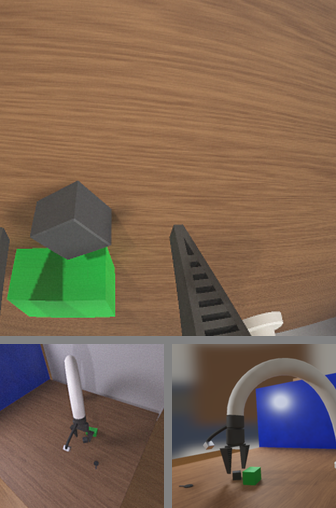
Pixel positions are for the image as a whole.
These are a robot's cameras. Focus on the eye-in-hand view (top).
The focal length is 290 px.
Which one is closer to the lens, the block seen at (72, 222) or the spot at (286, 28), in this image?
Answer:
the spot at (286, 28)
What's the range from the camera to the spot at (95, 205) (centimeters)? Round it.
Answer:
~14cm
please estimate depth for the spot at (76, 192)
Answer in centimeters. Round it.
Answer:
~13cm
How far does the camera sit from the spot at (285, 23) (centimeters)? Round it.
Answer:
~10cm
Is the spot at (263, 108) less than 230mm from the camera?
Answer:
yes
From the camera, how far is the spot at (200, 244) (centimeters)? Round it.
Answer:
~20cm
